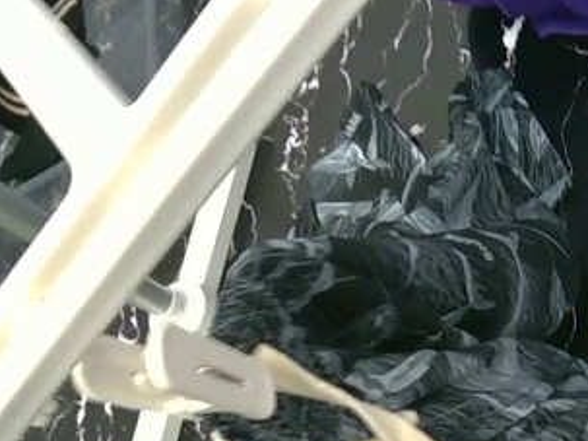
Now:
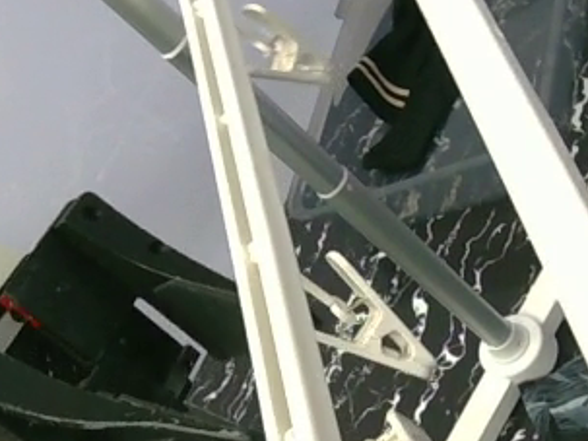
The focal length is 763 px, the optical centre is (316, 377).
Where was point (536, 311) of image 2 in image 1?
[194, 276]
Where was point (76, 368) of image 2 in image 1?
out of view
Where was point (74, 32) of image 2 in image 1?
out of view
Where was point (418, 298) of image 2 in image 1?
hidden
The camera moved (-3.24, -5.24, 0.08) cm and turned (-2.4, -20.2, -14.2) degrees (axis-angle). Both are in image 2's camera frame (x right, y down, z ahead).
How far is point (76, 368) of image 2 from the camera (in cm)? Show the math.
Match in image 1: out of view, so can't triangulate
Depth by eye ≈ 33.0 cm
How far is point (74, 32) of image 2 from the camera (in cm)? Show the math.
Match in image 1: out of view, so can't triangulate
Depth by eye ≈ 85.0 cm
